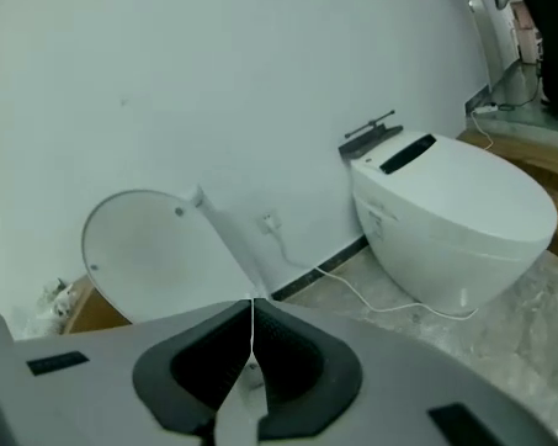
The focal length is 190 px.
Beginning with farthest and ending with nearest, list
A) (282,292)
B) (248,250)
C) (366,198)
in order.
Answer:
(282,292), (248,250), (366,198)

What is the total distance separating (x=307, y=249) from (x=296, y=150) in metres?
0.431

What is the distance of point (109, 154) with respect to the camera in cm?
40.5

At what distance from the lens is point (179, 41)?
36.1cm

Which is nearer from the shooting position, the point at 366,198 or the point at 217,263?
the point at 217,263

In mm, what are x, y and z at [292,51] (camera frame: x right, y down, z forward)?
(65, -580, 491)

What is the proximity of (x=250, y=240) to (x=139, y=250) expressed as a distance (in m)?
0.417

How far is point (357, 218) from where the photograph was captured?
884mm

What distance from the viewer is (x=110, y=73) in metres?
0.317

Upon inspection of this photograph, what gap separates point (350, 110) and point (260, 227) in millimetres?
585

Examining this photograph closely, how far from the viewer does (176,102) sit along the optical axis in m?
0.434

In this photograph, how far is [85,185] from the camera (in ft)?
1.323

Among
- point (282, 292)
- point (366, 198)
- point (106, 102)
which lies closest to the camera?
point (106, 102)

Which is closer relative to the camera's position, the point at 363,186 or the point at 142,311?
the point at 142,311

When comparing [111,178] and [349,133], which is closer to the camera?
[111,178]

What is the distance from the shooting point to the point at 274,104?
1.781 feet

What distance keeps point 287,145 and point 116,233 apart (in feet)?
1.879

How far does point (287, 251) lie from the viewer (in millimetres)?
803

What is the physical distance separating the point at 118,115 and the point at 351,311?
111.9cm

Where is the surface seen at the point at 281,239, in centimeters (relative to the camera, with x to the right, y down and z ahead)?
(1.1, 6.8, 76.4)

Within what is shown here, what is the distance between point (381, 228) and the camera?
61.3cm

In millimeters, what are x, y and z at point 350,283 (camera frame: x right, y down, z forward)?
(345, 293, 869)

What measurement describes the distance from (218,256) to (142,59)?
62.5 cm
